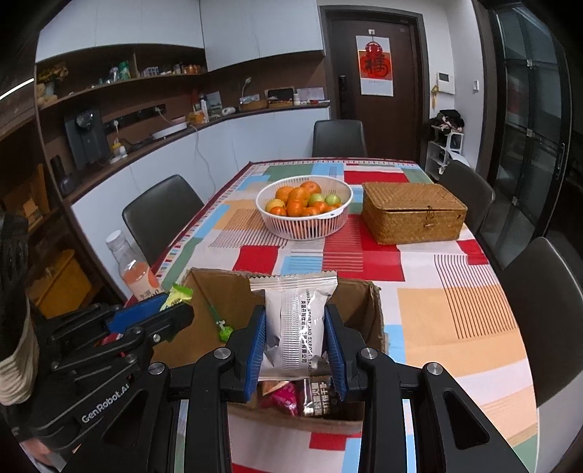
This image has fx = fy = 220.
[request] What distance separates the spot at pixel <298, 397> from the camera (cm)? Return JSON.
[reply] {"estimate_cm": 23.8}
[request] What distance separates the spot at pixel <386, 349> from the camera (cm)? Return JSON.
[reply] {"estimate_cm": 16.0}
[request] What distance separates the spot at pixel <236, 163> from the camera (cm)? Return JSON.
[reply] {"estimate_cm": 194.4}
[request] What distance separates the spot at pixel <145, 115> from the camera (cm)? Return JSON.
[reply] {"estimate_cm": 120.0}
[request] What distance separates the spot at pixel <401, 361> from the camera (cm)? Return JSON.
[reply] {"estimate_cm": 28.3}
